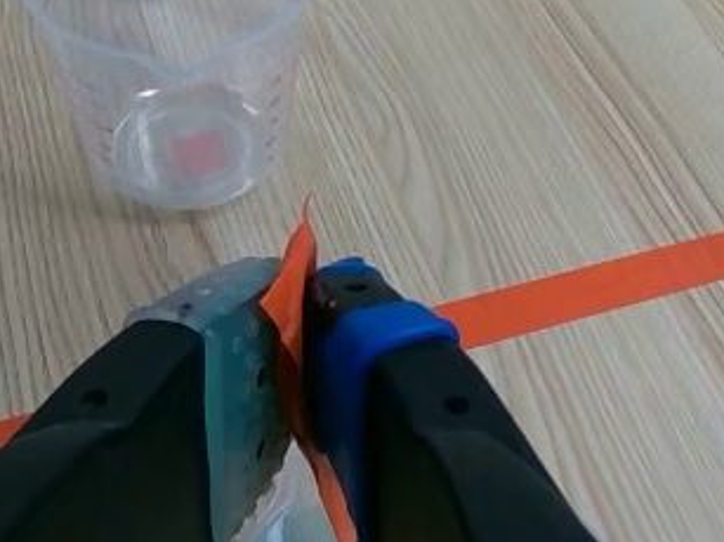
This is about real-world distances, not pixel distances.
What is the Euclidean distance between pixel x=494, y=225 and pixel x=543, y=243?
Straight-line distance, pixel x=494, y=225 to pixel x=543, y=243: 0.8 inches.
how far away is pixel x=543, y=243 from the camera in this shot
Along the camera's viewing axis, pixel x=543, y=243 is 14.0 inches out.
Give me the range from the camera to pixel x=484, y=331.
Looking through the camera, pixel x=484, y=331 is about 13.1 inches away.
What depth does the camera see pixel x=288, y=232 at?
From the lens, pixel x=288, y=232 is about 13.7 inches away.
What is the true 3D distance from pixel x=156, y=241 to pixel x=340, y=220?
The distance of pixel x=156, y=241 from pixel x=340, y=220 is about 2.7 inches.
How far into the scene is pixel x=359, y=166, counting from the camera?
The camera sees pixel x=359, y=166 at a depth of 14.5 inches.
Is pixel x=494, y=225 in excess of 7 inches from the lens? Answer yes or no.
Yes
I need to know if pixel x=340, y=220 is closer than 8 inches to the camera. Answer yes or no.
No
